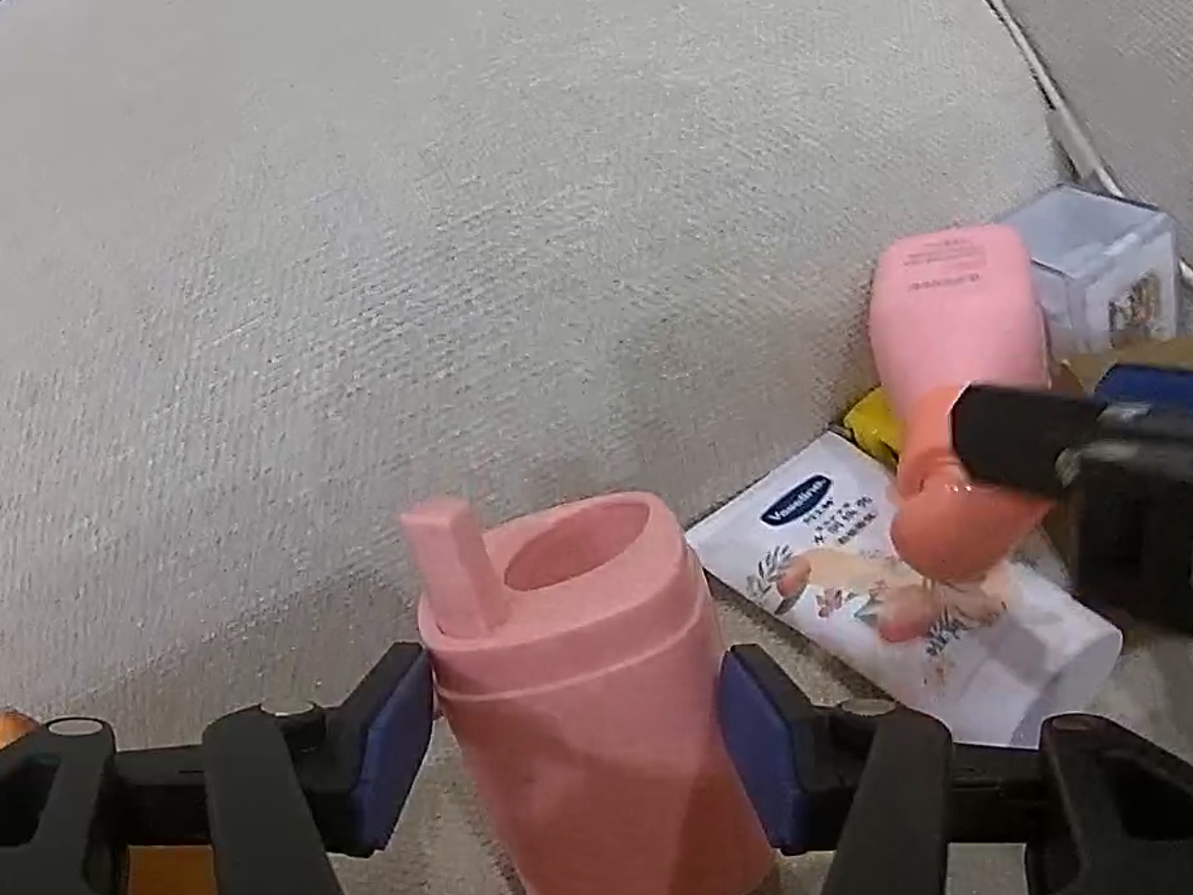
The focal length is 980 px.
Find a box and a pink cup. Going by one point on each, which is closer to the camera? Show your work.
Box: pixel (1100, 251), depth: about 22.1 cm
Pink cup: pixel (571, 634), depth: about 12.8 cm
Comparison: 12.8 < 22.1
Answer: pink cup
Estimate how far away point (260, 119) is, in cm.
23.5
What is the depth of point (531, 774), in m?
0.134
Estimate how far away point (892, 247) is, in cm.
23.7
